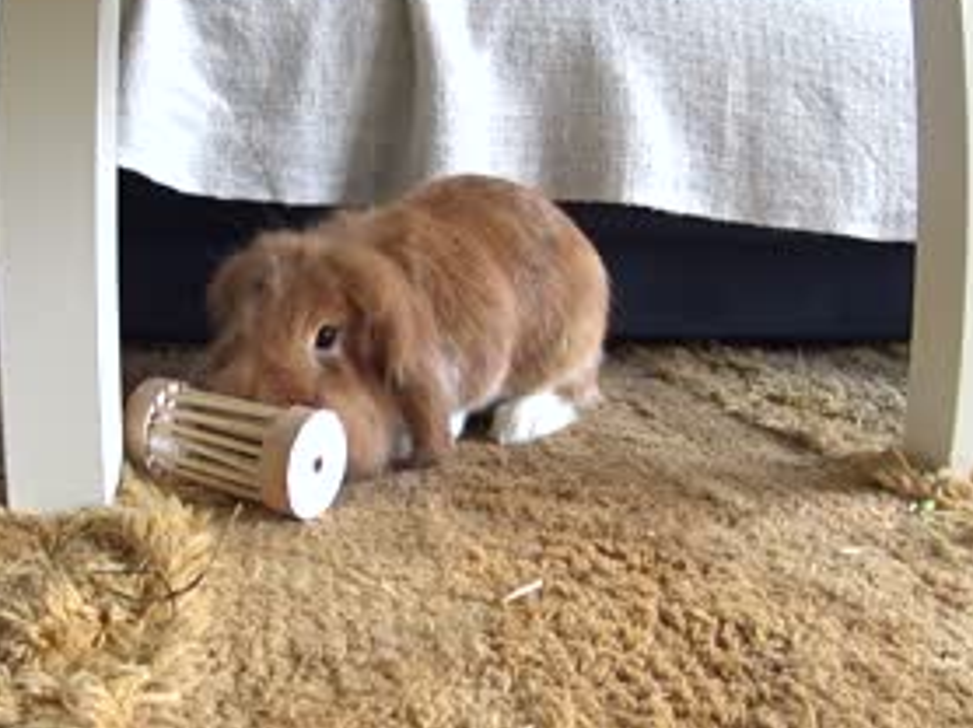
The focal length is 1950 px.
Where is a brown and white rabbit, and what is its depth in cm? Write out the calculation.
Pixel: (418, 320)
Opposite edges: (215, 334), (607, 306)
Span in the image = sqrt((607 - 215)^2 + (334 - 306)^2) = 393 px
Actual span ≈ 29.0 cm
Distance = focal length * actual span / span in the image = 1950 * 29.0 / 393 = 143.9 cm
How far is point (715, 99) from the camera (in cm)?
181.3
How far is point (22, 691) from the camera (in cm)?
111.4
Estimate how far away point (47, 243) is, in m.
1.27
